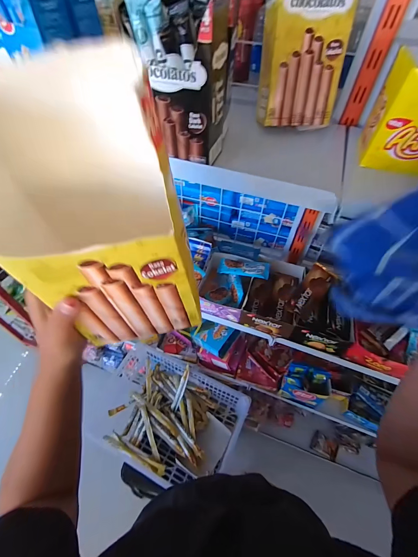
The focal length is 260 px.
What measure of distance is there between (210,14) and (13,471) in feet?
1.708

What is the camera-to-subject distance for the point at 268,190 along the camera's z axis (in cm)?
37.9

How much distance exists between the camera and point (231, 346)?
90.4cm

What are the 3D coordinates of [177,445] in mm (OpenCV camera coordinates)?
(-99, 521, 824)

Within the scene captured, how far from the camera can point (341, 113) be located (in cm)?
51.0

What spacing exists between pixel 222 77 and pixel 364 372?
62.4 centimetres

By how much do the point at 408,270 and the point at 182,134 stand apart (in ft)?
1.001

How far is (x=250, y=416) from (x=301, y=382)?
45.5 cm

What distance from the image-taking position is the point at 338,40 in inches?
15.30

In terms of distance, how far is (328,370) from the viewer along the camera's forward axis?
928 millimetres

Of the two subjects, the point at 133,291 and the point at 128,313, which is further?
the point at 128,313

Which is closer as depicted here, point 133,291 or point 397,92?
point 133,291

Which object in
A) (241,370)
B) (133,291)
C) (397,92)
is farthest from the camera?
(241,370)

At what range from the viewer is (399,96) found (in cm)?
33.4

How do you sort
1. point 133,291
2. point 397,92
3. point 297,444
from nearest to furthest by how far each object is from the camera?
1. point 133,291
2. point 397,92
3. point 297,444

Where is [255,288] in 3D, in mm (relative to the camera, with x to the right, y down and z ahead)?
(129, 29, 732)

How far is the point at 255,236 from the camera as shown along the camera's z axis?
82.3 centimetres

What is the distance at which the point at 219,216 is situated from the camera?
81.8 cm

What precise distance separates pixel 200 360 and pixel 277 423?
0.520 metres

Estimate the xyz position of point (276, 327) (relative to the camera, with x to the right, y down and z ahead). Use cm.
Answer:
(15.7, 11.3, 61.2)

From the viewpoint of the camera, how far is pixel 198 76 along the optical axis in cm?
29.6

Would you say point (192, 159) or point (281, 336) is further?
point (281, 336)

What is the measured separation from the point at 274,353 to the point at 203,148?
79.7 cm
